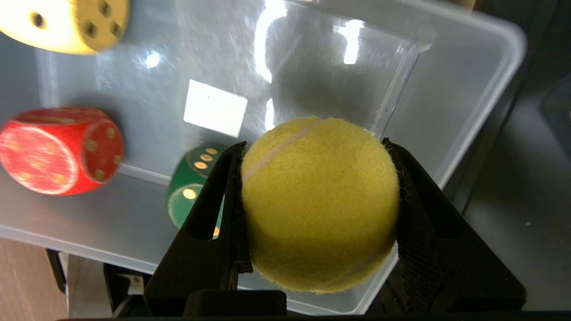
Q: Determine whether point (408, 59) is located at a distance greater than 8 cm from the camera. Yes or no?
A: yes
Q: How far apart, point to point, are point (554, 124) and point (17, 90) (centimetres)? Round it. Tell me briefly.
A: Around 36 cm.
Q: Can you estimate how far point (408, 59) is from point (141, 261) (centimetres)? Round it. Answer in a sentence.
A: It comes to 21 cm.
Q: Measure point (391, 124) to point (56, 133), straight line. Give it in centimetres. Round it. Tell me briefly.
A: 21 cm
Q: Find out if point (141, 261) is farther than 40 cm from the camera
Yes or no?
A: no
